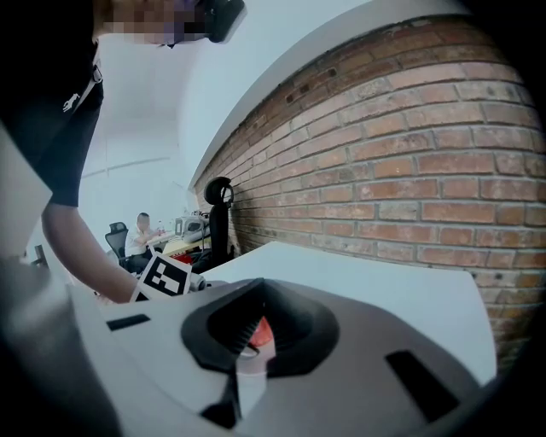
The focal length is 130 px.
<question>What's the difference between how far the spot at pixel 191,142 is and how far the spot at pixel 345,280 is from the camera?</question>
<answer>About 80.3 cm.</answer>
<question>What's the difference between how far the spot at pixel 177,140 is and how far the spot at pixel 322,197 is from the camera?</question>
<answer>About 139.9 cm.</answer>
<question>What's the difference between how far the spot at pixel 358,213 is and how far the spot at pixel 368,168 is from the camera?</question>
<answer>About 5.2 cm.</answer>
